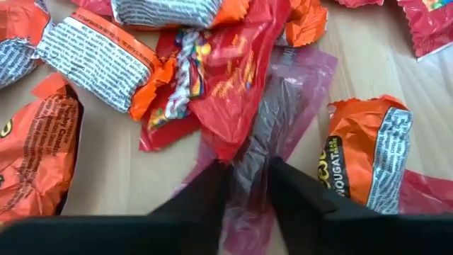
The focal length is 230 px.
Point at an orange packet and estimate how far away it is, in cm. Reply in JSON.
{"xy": [364, 155], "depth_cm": 7.3}
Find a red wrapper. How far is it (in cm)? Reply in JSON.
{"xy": [428, 13], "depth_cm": 10.0}
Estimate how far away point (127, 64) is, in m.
0.08
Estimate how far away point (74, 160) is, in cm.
9.1
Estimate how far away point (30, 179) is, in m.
0.08
